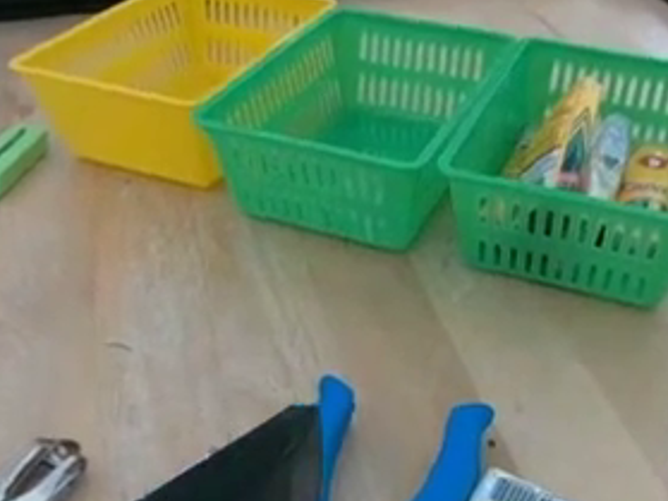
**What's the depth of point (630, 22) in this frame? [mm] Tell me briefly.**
Point (630, 22) has a depth from the camera of 595 mm.

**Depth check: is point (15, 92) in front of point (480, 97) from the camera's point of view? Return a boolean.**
False

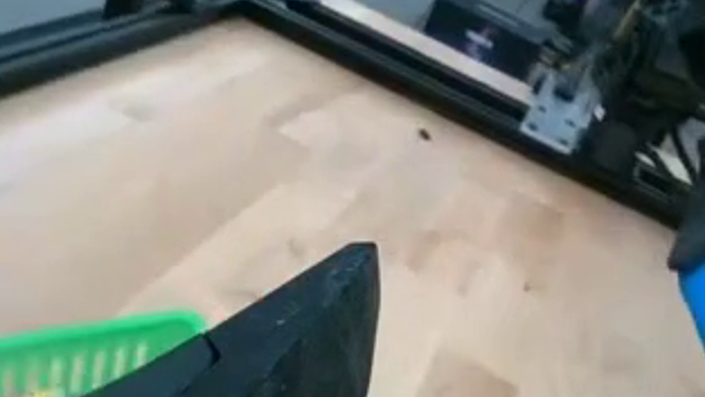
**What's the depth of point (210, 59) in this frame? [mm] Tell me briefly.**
Point (210, 59) has a depth from the camera of 600 mm.

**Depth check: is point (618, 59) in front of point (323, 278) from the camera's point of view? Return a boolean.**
False

